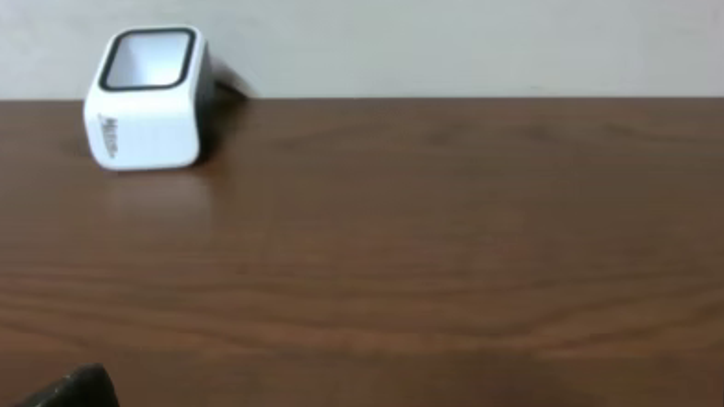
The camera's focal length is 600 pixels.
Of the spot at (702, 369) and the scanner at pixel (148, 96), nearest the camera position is the spot at (702, 369).
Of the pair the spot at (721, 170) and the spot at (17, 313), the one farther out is the spot at (721, 170).
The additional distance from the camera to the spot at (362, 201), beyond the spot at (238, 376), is 13.3 centimeters.
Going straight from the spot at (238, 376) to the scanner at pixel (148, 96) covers 24.2 centimeters.
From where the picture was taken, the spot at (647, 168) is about 46.8 centimeters away.
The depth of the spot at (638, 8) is 52.0 centimeters.
